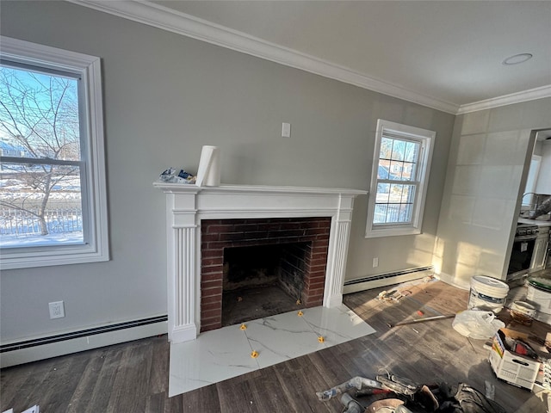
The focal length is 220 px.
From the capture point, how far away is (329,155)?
92.9 inches

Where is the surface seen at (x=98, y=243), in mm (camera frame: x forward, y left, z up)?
(1635, 1296, -268)

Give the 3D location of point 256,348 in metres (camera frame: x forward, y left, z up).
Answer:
(1.77, 0.15, -1.13)

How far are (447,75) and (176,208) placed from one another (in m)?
2.84

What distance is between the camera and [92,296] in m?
1.67

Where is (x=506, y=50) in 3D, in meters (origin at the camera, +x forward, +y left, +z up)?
(1.77, -1.83, 1.24)

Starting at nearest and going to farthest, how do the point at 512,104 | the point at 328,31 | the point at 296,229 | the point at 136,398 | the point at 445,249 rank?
the point at 136,398
the point at 328,31
the point at 296,229
the point at 512,104
the point at 445,249

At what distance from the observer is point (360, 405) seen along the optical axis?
4.39ft

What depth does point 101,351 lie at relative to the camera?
1.69 m

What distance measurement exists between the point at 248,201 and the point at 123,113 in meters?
1.10

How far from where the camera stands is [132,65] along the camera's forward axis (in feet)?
5.18

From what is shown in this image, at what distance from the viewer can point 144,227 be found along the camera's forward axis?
1758 mm

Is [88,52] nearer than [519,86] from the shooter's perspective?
Yes

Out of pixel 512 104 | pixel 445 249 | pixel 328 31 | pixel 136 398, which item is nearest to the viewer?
pixel 136 398

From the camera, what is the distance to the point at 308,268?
235 cm

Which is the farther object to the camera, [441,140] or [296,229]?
[441,140]

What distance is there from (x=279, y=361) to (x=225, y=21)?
8.35ft

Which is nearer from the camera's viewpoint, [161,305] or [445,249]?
[161,305]

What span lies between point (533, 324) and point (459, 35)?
2830mm

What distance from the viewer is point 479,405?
1233mm

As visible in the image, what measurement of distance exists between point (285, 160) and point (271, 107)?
1.59 feet

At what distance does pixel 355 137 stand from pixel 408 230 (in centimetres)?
155

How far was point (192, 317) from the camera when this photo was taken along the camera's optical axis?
71.7 inches
